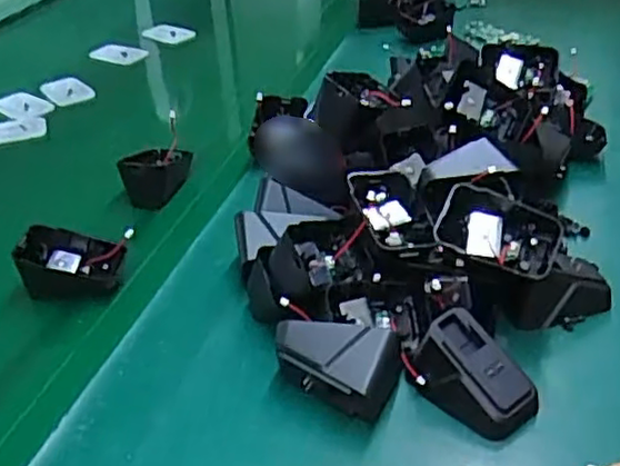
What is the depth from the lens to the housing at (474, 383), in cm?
39.3
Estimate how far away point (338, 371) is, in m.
0.376
